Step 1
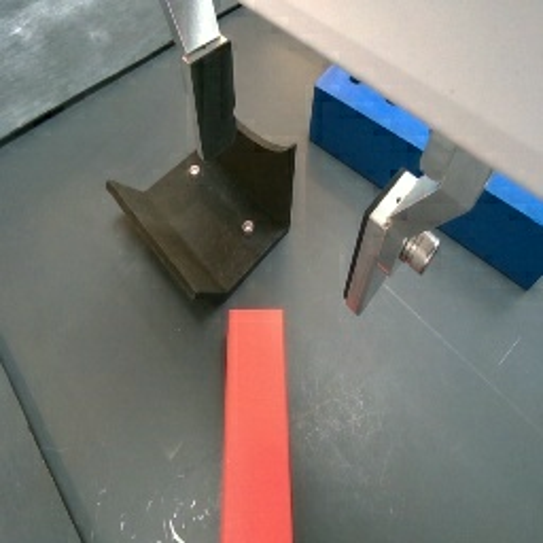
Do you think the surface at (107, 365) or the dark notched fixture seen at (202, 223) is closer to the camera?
The surface at (107, 365).
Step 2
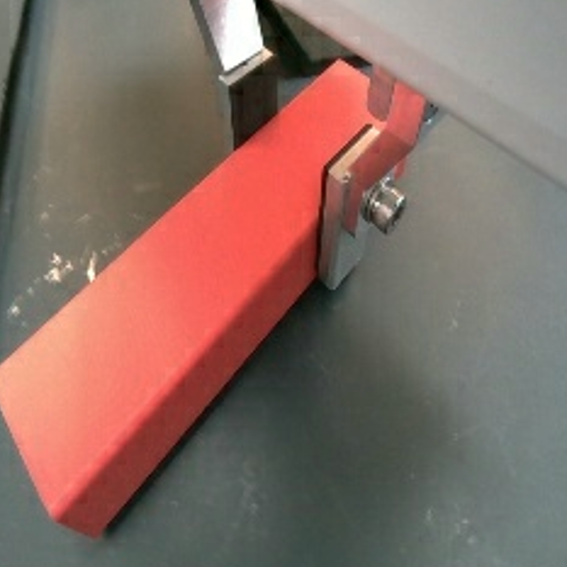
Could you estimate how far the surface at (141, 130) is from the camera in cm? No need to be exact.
18 cm.
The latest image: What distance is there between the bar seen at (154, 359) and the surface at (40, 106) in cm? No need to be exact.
14 cm.
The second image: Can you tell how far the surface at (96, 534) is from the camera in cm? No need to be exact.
11 cm.
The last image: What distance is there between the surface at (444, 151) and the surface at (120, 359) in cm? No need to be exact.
15 cm.
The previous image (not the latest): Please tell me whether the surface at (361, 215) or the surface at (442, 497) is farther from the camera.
The surface at (361, 215).
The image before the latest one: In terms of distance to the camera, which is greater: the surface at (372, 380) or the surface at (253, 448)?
The surface at (372, 380).
